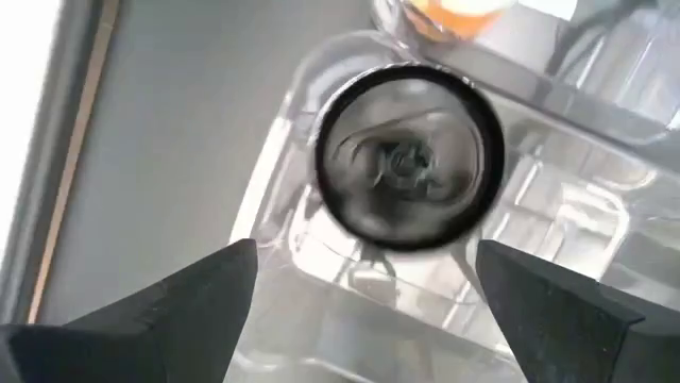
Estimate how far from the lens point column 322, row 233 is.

around 25.8 cm

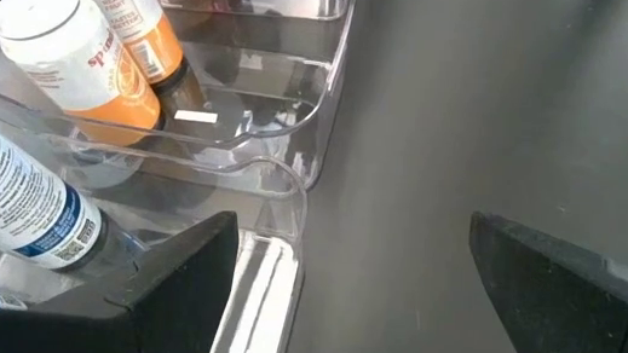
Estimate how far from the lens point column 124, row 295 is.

around 6.4 cm

